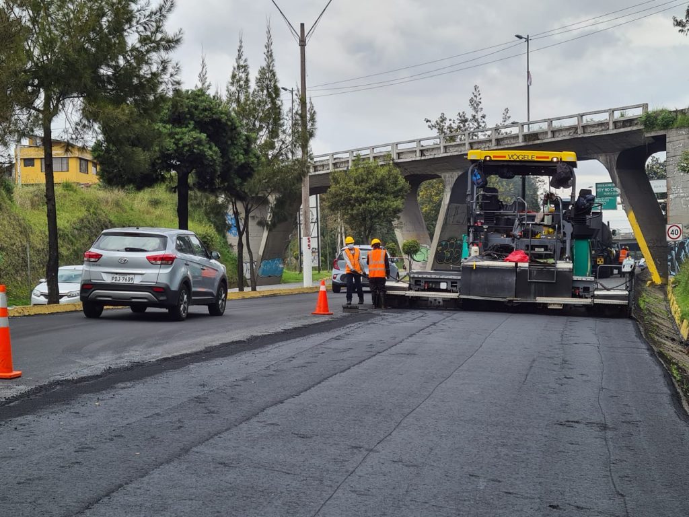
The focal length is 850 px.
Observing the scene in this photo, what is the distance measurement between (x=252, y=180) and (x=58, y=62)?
13651 millimetres

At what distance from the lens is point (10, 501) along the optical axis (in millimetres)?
4570

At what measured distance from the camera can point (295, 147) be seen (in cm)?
3512

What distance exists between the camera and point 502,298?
18234 millimetres

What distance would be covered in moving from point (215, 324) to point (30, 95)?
8041mm

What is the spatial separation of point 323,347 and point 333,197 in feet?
115

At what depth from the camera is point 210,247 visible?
47969 mm

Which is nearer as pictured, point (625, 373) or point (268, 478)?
point (268, 478)

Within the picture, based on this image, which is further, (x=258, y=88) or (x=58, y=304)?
(x=258, y=88)

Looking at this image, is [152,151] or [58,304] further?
[152,151]

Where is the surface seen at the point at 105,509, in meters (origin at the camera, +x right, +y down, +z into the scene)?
(-1.24, 1.30, 4.45)

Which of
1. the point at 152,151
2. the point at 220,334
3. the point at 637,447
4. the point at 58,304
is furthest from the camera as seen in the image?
the point at 152,151

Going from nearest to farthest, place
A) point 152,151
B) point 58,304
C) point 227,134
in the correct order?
point 58,304 → point 152,151 → point 227,134

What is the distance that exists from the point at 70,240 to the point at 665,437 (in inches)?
1268

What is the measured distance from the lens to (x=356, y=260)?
18812 millimetres

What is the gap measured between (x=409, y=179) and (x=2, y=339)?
47179 millimetres

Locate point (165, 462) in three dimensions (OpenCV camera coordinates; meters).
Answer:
(-1.13, 1.29, 5.39)

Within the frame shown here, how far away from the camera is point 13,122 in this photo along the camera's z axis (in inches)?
776

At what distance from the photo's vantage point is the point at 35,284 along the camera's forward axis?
102 feet

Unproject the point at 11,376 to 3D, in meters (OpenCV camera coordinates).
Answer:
(-3.42, 1.21, 8.78)

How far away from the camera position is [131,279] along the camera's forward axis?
15602mm

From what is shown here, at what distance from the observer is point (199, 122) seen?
29906 mm

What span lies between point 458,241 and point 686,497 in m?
45.5
